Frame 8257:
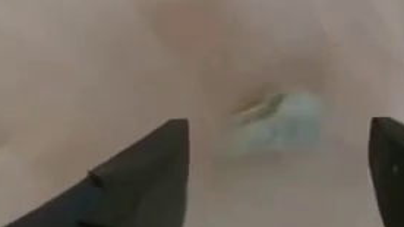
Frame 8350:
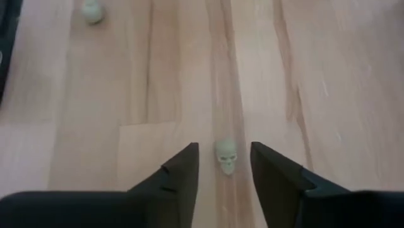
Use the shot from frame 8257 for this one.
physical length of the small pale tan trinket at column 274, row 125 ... 2.5 cm
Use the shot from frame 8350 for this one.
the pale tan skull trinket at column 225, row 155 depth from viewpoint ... 15.0 cm
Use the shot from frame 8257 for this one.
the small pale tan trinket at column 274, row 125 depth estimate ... 13.0 cm
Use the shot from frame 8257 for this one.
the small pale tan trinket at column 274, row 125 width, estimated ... 1.5 cm
